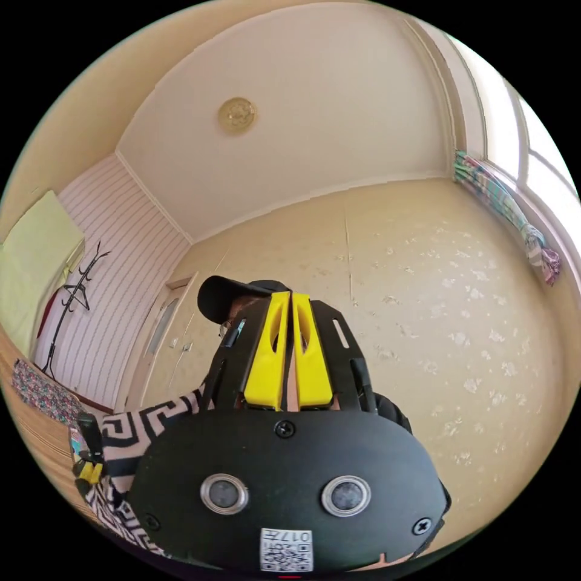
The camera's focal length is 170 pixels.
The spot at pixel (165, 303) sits 221 centimetres from the camera.
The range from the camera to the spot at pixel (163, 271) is 227 centimetres.
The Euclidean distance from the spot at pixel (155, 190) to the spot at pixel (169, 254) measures 112 centimetres.
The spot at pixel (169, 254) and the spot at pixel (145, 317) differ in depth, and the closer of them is the spot at pixel (145, 317).
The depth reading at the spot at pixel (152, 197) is 198 centimetres.
